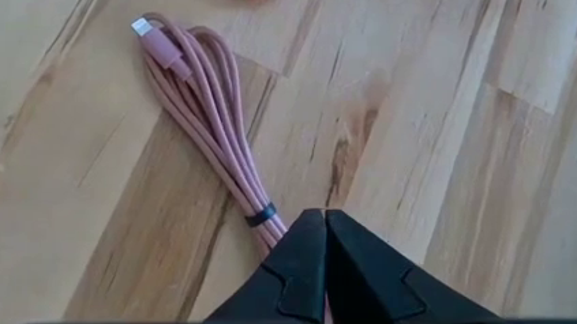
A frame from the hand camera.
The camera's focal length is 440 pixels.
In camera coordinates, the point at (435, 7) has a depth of 21.9 centimetres.
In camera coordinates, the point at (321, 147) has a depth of 19.8 centimetres.
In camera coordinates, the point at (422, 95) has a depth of 21.2 centimetres.
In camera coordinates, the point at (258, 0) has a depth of 20.1 centimetres.
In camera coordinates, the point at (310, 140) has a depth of 19.8 centimetres.
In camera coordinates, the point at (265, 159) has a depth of 19.2 centimetres.
